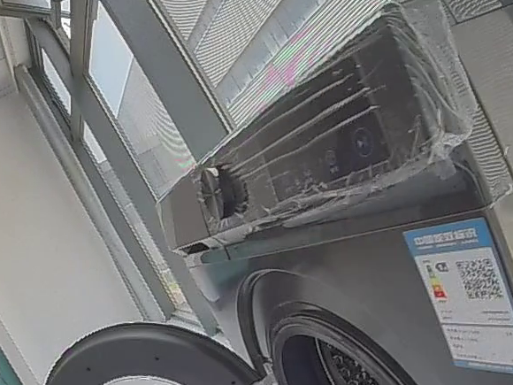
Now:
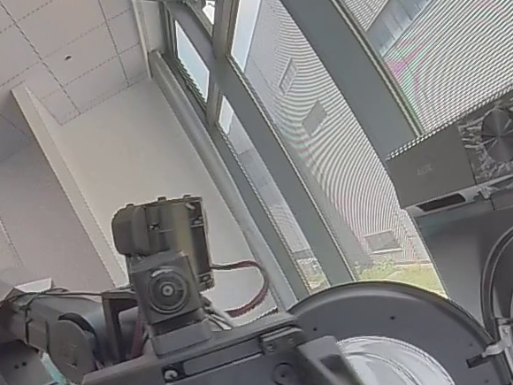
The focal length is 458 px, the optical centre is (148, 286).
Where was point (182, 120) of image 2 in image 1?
[48, 136]
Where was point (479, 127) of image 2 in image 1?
[201, 183]
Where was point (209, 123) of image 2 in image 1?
[74, 140]
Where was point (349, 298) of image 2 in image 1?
[118, 339]
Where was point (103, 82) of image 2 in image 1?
out of view
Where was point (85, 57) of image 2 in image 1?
out of view
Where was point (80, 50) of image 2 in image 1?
out of view
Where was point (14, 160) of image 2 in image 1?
out of view
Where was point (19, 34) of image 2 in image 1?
out of view
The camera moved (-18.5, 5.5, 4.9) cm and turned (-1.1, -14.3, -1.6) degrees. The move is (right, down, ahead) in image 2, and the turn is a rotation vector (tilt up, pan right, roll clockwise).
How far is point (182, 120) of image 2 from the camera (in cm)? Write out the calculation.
Same point in image 1: (48, 136)
Lens distortion: too large to triangulate
Depth ~ 434.3 cm
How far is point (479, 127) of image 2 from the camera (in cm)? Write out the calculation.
Same point in image 1: (201, 183)
Lens distortion: too large to triangulate
Depth ~ 43.7 cm
